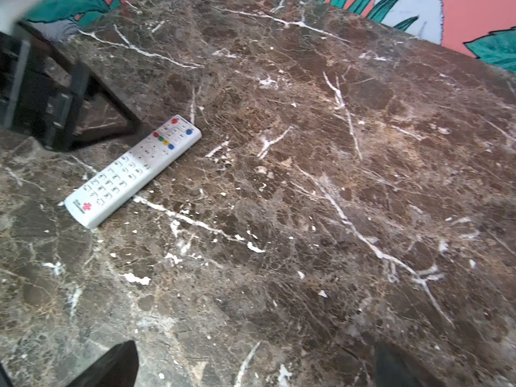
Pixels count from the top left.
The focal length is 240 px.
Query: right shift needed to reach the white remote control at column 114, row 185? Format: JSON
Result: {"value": false}
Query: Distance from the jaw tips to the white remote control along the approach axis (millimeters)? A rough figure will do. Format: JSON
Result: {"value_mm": 225}
